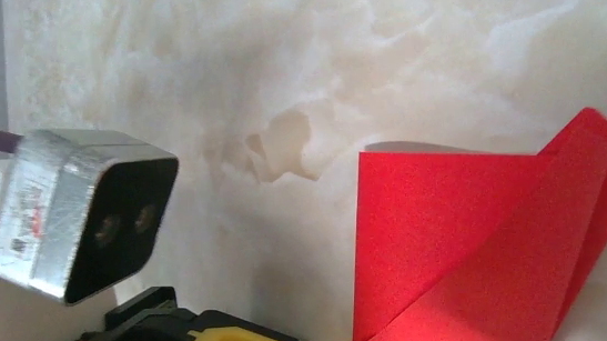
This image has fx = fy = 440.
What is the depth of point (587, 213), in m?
0.095
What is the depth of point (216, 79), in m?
0.200
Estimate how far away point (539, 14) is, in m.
0.103
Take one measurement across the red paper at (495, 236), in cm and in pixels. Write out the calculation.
Actual span: about 7.1 cm
Edges: (360, 166), (583, 283)
Span in pixels = sqrt((583 - 360)^2 + (283 - 166)^2) = 252 px
